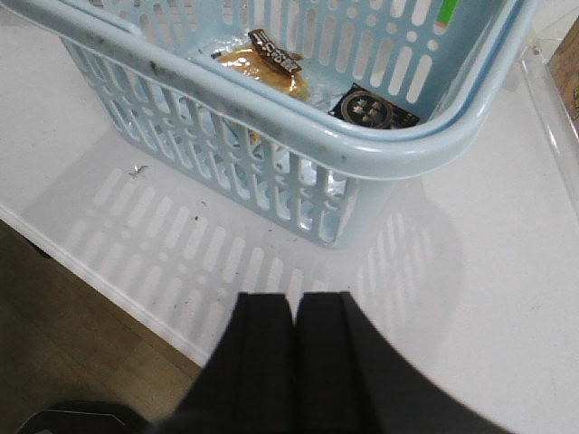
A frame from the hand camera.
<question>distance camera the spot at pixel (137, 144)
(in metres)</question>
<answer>approx. 0.411 m</answer>
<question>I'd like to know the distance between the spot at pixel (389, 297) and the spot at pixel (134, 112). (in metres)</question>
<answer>approx. 0.253 m</answer>
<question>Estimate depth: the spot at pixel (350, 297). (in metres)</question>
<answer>approx. 0.109 m</answer>
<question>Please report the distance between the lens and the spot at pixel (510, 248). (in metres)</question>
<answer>approx. 0.385 m</answer>
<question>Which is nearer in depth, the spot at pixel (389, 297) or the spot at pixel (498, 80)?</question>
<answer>the spot at pixel (498, 80)</answer>
